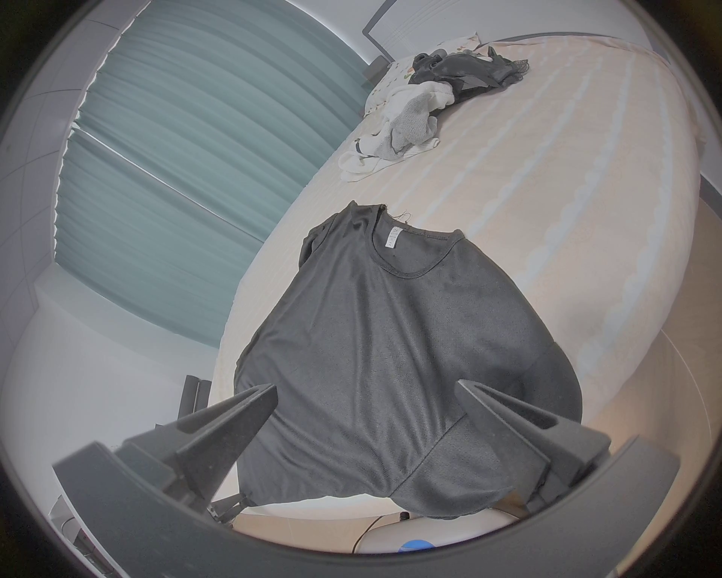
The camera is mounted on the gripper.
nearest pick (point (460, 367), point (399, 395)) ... Point (460, 367)
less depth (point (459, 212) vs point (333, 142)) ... Point (459, 212)
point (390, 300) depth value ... 22.1 centimeters
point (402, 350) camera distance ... 18.0 centimeters
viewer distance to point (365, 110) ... 95.7 centimeters
